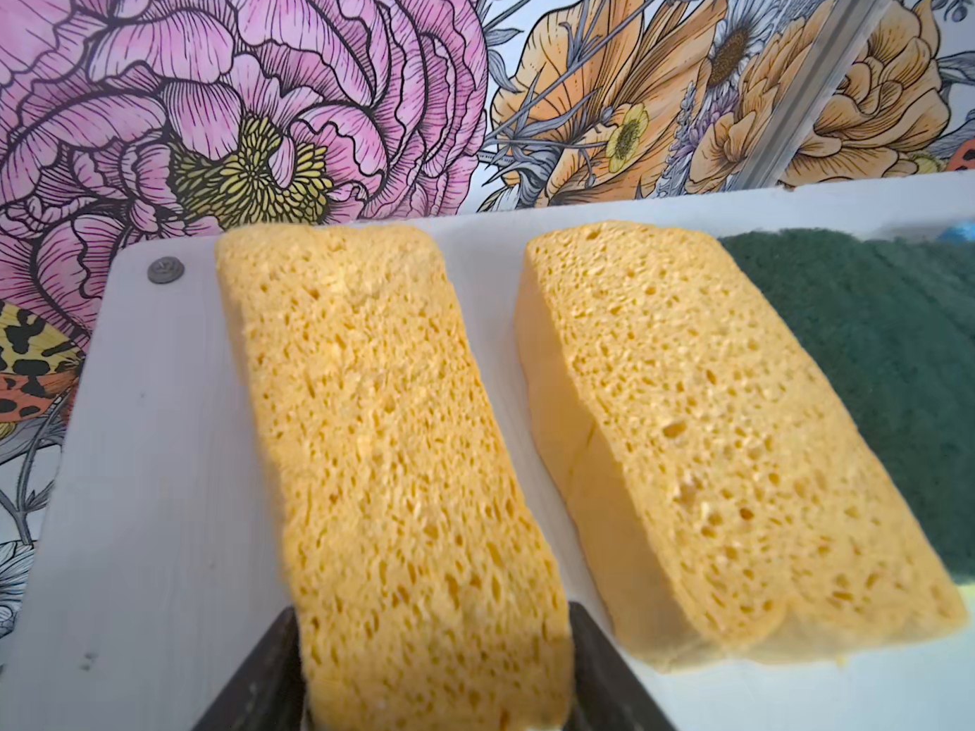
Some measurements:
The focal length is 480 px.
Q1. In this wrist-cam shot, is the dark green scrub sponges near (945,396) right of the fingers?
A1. Yes.

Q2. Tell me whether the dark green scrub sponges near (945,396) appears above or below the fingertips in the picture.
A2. Above.

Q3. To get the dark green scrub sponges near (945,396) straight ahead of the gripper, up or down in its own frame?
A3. Up.

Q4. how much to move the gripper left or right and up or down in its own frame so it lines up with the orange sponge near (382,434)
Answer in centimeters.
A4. 0.9 centimeters left, 3.4 centimeters up.

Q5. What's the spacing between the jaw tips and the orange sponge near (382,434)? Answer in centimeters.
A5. Approx. 3.9 centimeters.

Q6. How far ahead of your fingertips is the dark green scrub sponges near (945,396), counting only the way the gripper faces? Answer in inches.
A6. Approx. 1.9 inches.

